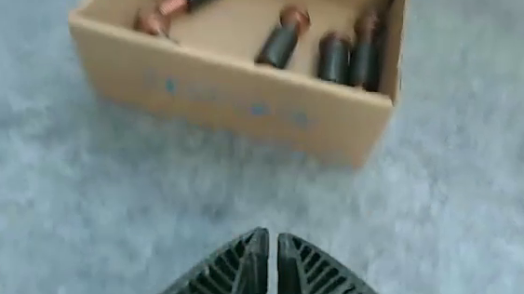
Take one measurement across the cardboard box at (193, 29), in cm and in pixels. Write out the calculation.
True size ≈ 15.8 cm
Edges: (71, 12), (399, 58)
Apparent size = √((399 - 71)² + (58 - 12)²) = 331 px
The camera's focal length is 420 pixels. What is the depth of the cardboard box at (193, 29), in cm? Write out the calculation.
Distance from the camera = focal length · true size / apparent size = 420 · 15.8 / 331 = 20.0 cm
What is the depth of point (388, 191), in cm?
22.0
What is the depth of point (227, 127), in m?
0.22
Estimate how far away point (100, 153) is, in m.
0.21
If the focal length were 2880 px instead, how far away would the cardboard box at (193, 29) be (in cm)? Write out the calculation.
Distance from the camera = focal length · true size / apparent size = 2880 · 15.8 / 331 = 137.5 cm
